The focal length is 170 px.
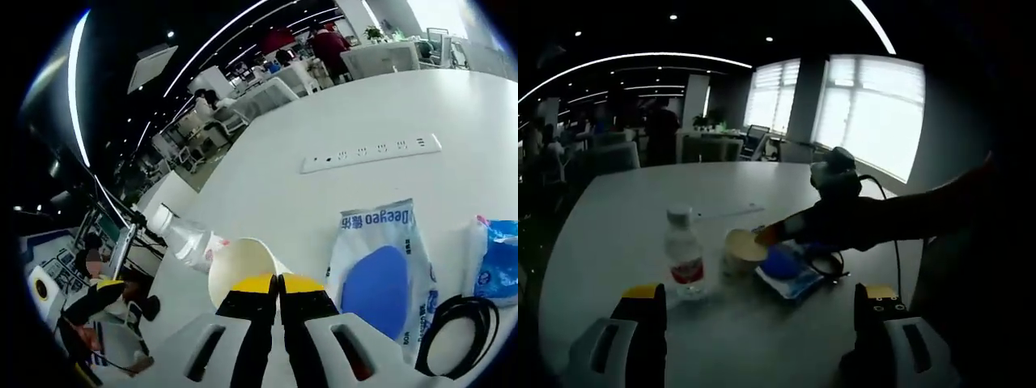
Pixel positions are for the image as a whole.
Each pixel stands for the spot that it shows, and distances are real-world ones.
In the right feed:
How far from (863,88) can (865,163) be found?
1.253 m

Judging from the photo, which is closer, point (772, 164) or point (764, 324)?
point (764, 324)

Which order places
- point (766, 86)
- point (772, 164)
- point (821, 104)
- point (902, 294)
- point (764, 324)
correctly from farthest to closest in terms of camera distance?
1. point (766, 86)
2. point (821, 104)
3. point (772, 164)
4. point (902, 294)
5. point (764, 324)

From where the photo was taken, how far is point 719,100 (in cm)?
489.5

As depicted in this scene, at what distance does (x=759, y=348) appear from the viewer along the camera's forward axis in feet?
0.694

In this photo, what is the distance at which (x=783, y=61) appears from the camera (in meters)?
3.088

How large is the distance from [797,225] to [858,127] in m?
2.732

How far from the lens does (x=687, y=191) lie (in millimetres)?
642

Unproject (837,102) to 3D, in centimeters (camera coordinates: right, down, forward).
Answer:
(118.3, -176.8, 241.7)

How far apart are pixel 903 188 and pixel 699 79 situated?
5.905 meters

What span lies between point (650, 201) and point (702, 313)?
47.6 centimetres

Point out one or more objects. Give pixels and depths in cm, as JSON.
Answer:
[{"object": "wipes pack", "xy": [788, 270], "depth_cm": 36.1}, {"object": "white table", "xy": [624, 219], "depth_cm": 41.7}, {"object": "bottle", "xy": [684, 260], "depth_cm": 20.2}]

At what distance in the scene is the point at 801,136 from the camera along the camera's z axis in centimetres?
313.7

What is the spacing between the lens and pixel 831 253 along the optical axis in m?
0.442

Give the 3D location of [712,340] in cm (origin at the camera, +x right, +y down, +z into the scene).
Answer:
(-9.4, 22.5, 21.0)

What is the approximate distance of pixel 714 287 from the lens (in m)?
0.307

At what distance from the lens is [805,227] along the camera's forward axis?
214 mm

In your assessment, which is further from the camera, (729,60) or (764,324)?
(729,60)
